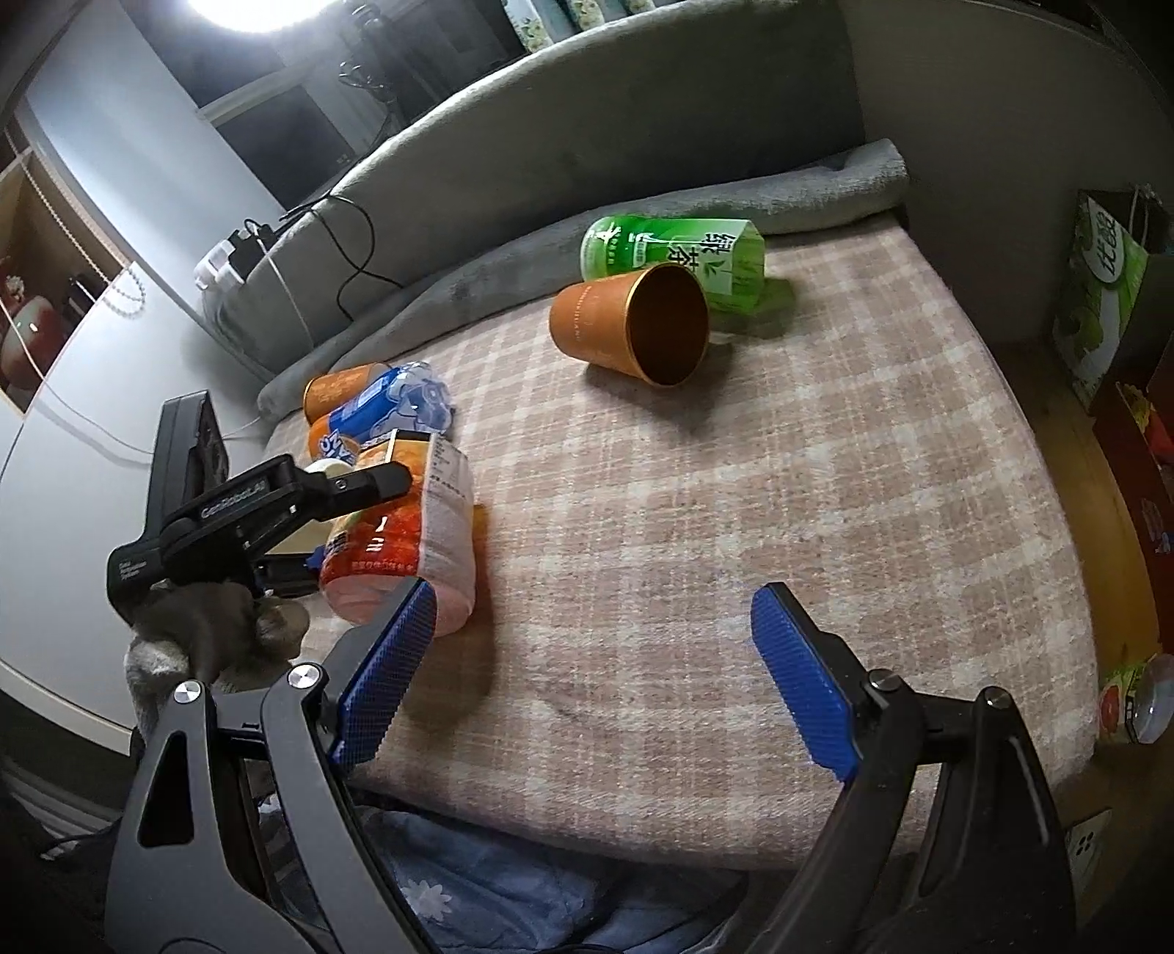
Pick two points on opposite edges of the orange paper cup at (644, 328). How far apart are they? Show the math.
True span ≈ 9.3 cm
Edge pixels: (561, 350), (708, 313)
Span in the image = √((708 − 561)² + (350 − 313)²) = 152 px
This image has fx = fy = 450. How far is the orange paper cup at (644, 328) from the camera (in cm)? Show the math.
Distance = focal length × true span / span in the image = 450 × 9.3 / 152 = 27.5 cm
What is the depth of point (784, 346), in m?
0.240
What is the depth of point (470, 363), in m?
0.382
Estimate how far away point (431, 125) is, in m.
0.288
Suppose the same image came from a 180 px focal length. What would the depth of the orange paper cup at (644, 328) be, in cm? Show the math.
Distance = focal length × true span / span in the image = 180 × 9.3 / 152 = 11.0 cm
